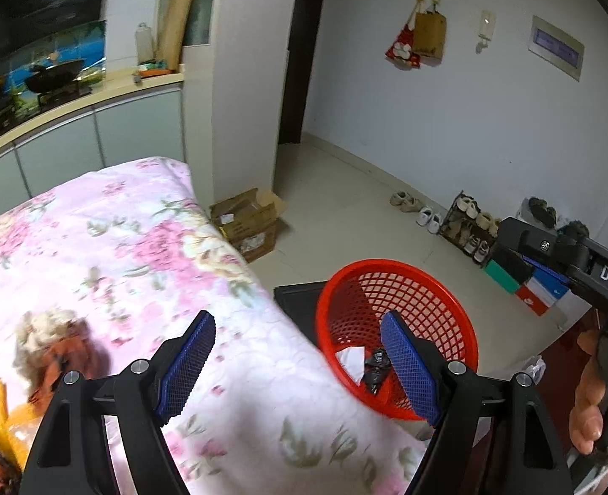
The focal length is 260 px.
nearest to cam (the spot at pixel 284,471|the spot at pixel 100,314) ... The spot at pixel 284,471
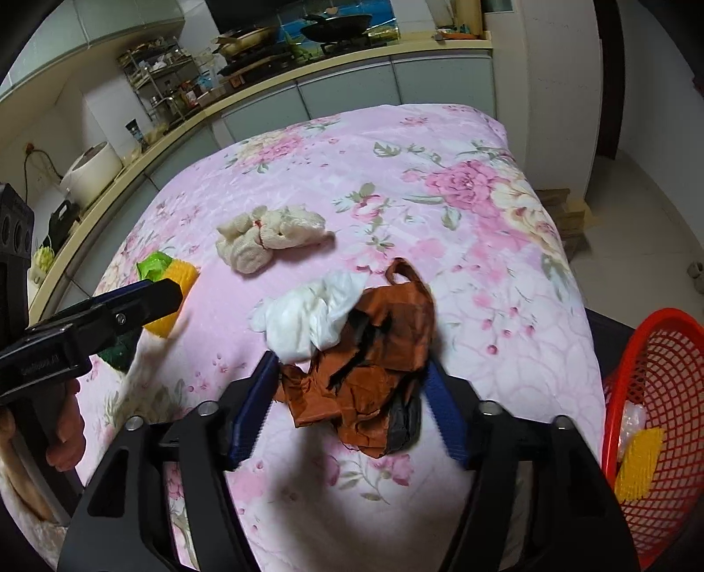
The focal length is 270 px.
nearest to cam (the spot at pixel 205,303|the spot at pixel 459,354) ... The spot at pixel 459,354
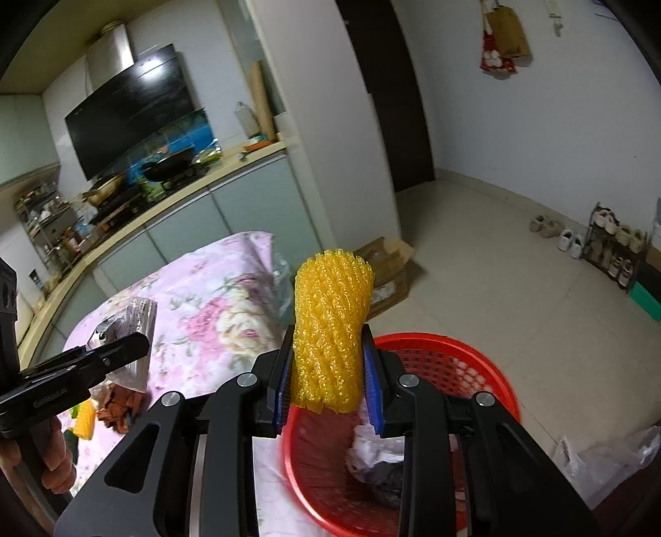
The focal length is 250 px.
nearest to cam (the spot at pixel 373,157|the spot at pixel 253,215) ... The spot at pixel 373,157
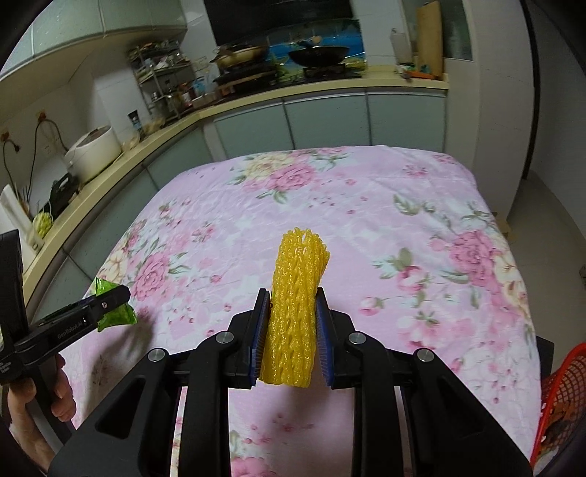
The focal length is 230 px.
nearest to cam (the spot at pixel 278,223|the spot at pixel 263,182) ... The spot at pixel 278,223
